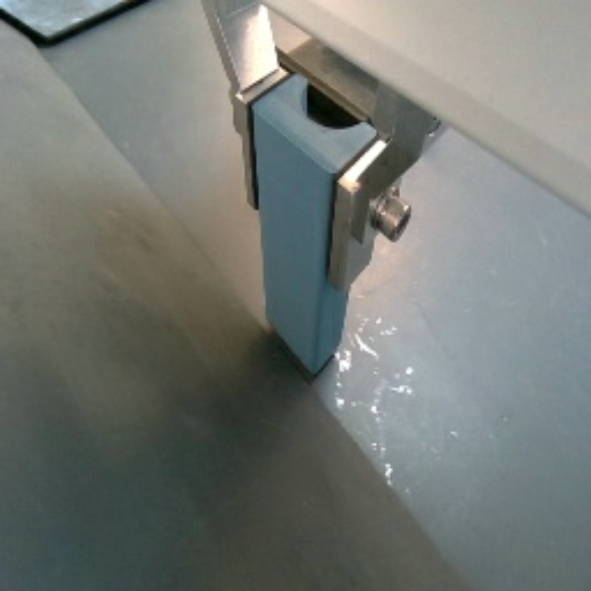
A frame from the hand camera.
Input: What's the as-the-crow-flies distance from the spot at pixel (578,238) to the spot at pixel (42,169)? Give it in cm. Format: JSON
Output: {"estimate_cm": 32.0}
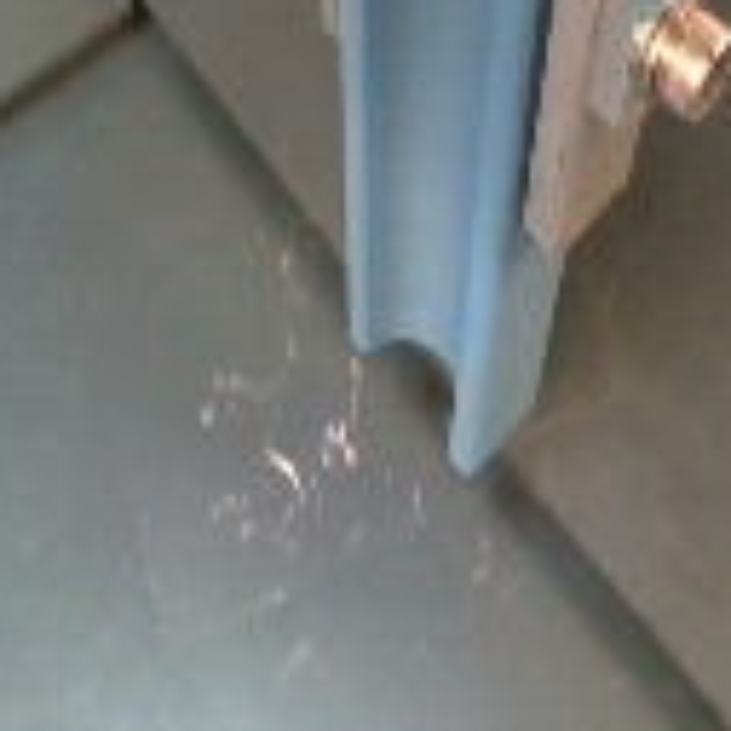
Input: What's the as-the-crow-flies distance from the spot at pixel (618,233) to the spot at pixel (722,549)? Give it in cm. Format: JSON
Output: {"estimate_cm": 5.8}
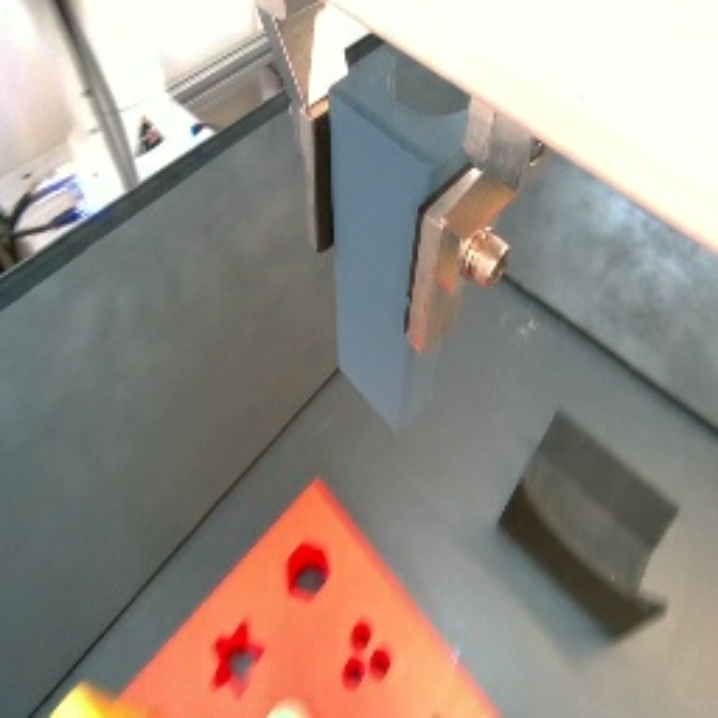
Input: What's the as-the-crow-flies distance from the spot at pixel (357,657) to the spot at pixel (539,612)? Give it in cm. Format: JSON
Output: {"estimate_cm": 17.4}
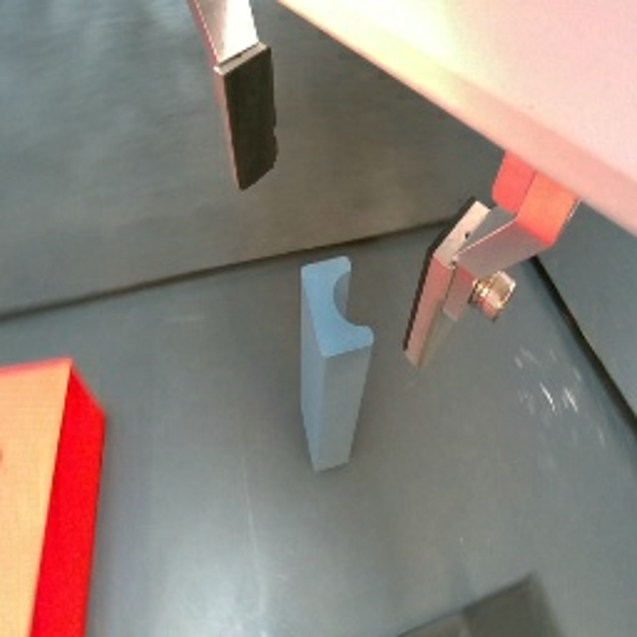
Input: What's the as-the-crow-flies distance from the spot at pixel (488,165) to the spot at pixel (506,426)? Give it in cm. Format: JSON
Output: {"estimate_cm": 17.0}
